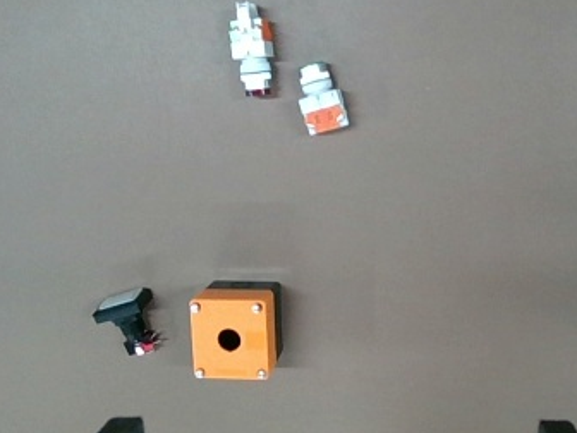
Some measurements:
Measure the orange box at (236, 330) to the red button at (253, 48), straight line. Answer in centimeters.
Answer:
The distance is about 26 cm.
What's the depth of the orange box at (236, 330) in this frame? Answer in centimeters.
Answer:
Estimated at 63 cm.
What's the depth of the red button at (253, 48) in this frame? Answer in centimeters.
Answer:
Around 61 cm.
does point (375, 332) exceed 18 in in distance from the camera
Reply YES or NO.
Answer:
YES
